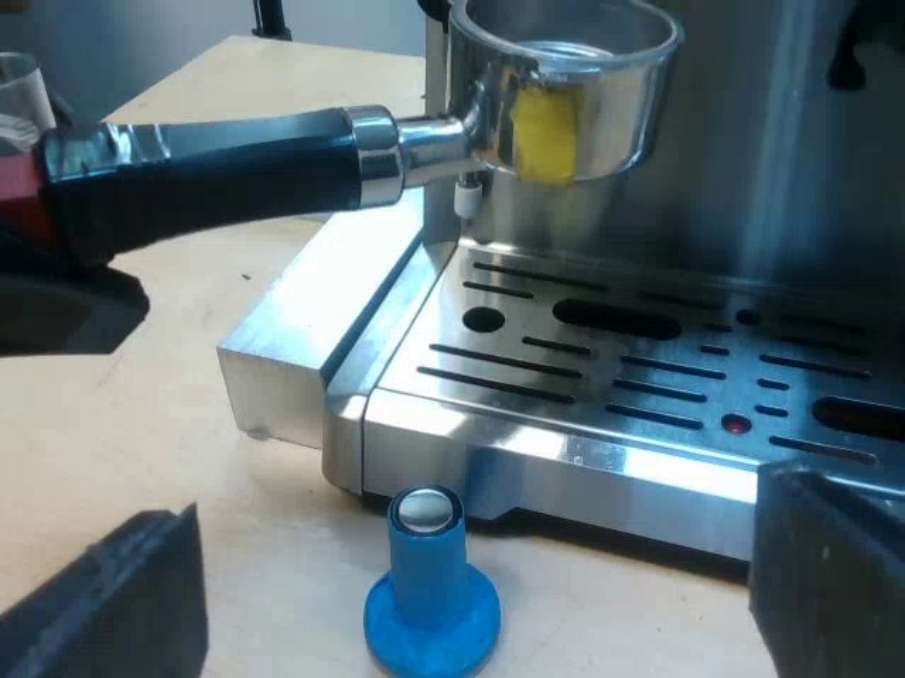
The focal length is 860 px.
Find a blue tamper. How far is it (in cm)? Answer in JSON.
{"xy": [429, 586], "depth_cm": 29.1}
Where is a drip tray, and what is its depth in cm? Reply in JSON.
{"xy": [594, 367], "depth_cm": 35.5}
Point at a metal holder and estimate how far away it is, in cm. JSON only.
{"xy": [566, 84], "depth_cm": 20.5}
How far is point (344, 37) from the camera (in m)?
1.334
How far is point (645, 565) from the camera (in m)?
0.347
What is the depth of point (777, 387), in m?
0.348
